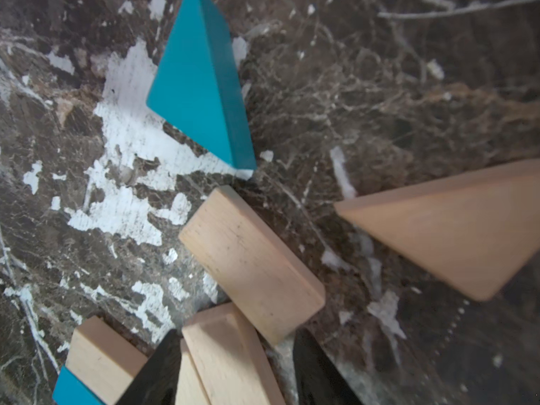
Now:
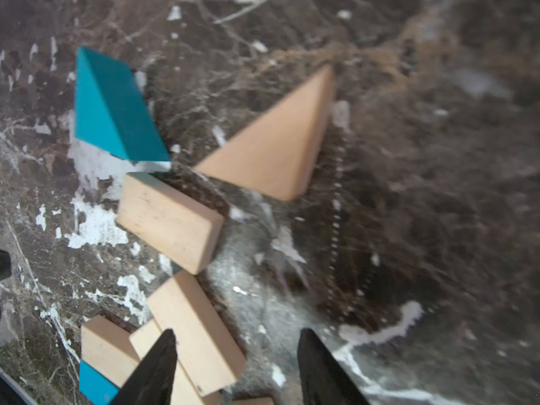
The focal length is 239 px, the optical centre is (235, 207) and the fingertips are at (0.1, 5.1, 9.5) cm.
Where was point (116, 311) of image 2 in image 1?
[122, 319]
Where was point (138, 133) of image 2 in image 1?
[238, 127]
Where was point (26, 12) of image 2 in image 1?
out of view
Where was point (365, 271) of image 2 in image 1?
[479, 369]
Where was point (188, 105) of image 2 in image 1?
[303, 107]
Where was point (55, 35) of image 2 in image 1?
out of view
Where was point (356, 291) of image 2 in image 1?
[459, 385]
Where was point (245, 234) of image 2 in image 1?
[334, 285]
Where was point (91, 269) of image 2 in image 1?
[96, 260]
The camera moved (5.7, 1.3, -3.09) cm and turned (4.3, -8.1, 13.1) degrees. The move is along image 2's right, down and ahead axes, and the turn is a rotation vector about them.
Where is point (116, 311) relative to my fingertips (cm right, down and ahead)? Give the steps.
Match in image 1: (122, 319)
Lens distortion: small
Corrected for the turn = (122, 319) rotated by (-4.3, 8.1, -13.1) degrees = (186, 355)
Disparity in x = 186 − 116 = 70 px
Pixels from centre = 186 − 235 = -49 px
Depth = (focal length × move right − pixels from centre × move ahead) / disparity = (239 × 5.7 − (-49) × (-3.09)) / 70 = (1362.3 − 151.41) / 70 = 1210.89 / 70 = 17.3 cm
Right of the camera ≈ -8.7 cm
Down from the camera ≈ 7.1 cm
From the fingertips = (right, down, depth) − fingertips = (-8.7, 7.1, 17.3) − (0.1, 5.1, 9.5) = (-8.8, 2.0, 7.8) cm
Is that point where the fingertips would close? no
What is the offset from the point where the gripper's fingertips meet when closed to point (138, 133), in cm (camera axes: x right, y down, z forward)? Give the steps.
Match in image 1: (238, 127)
Lens distortion: small
Corrected for the turn = (238, 127) rotated by (-4.3, 8.1, -13.1) degrees = (255, 143)
Disparity in x = 255 − 138 = 117 px
Pixels from centre = 255 − 235 = 20 px
Depth = (focal length × move right − pixels from centre × move ahead) / disparity = (239 × 5.7 − 20 × (-3.09)) / 117 = (1362.3 − (-61.8)) / 117 = 1424.1 / 117 = 12.2 cm
Right of the camera ≈ -4.9 cm
Down from the camera ≈ -3.5 cm
From the fingertips = (right, down, depth) − fingertips = (-4.9, -3.5, 12.2) − (0.1, 5.1, 9.5) = (-5.0, -8.6, 2.7) cm
Is that point where the fingertips would close? no
